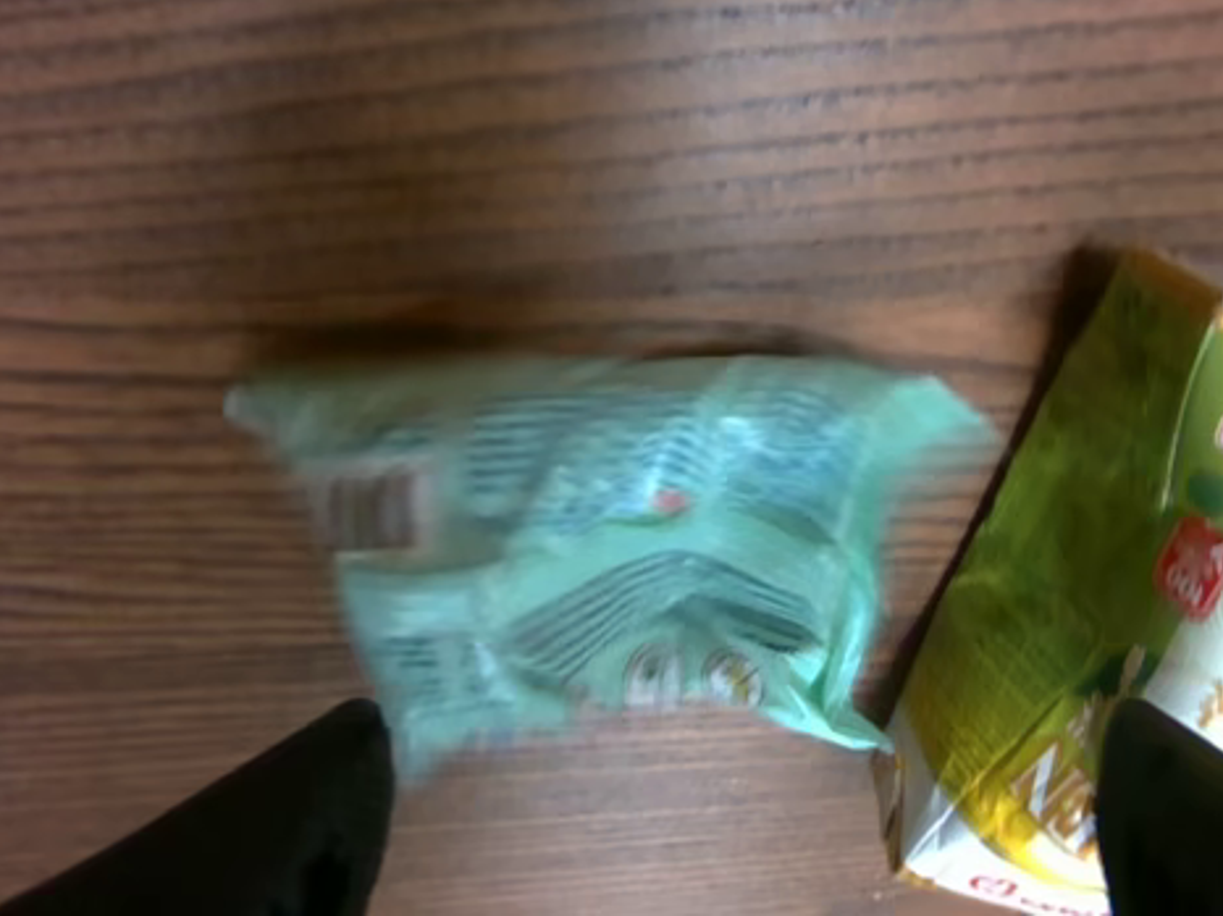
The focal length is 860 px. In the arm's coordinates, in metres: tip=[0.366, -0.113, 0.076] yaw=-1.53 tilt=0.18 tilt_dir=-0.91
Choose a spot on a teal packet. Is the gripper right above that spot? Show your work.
Teal packet: pixel (602, 520)
Going straight down, the gripper lands at: (680, 548)
Gap right in the picture ≈ -0.013 m
Gap up in the picture ≈ 0.007 m
Picture right, in the arm's axes = (cos(yaw), sin(yaw)) = (cos(-1.53), sin(-1.53)) = (0.041, -0.999)
Picture up, in the arm's axes = (-sin(yaw), cos(yaw)) = (0.999, 0.041)
Move = gap right * picture right + gap up * picture up = -0.013 * (0.041, -0.999) + 0.007 * (0.999, 0.041) = (0.006, 0.013) m
Goal = tip + move = (0.366, -0.113) + (0.006, 0.013) = (0.372, -0.100) m
Distance to move = sqrt(0.006^2 + 0.013^2) = 0.014 m
Lined up (within 0.02 m)? 0.014 < 0.02, so yes
